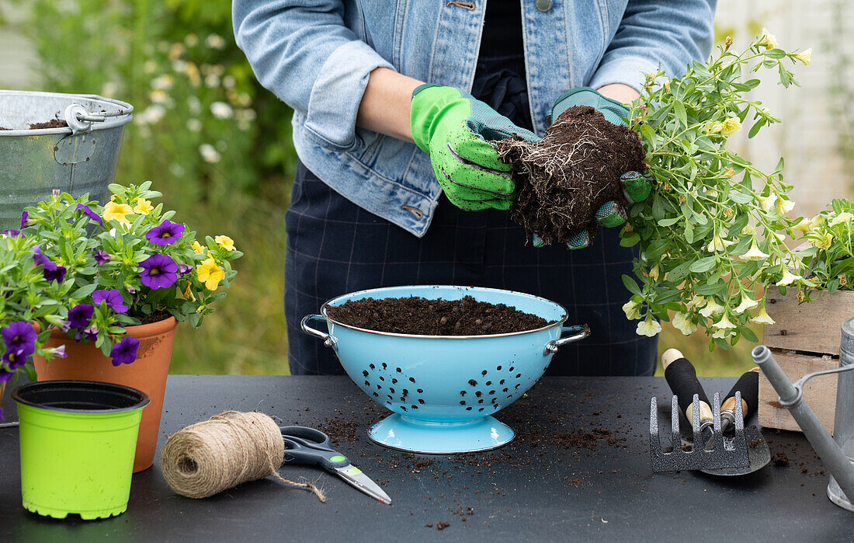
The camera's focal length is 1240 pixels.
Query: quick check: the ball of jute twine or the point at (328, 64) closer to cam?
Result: The ball of jute twine, by the look of it.
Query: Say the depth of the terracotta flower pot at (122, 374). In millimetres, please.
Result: The depth is 1151mm.
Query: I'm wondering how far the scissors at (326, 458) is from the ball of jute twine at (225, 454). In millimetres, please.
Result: Roughly 115mm in a straight line.
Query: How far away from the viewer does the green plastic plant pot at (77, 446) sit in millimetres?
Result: Depth: 1060mm.
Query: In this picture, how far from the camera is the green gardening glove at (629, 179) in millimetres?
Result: Its depth is about 1219mm.
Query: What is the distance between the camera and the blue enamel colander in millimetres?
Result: Roughly 1203mm from the viewpoint.
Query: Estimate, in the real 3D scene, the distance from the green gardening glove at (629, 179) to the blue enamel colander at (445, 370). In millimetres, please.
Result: approx 261mm
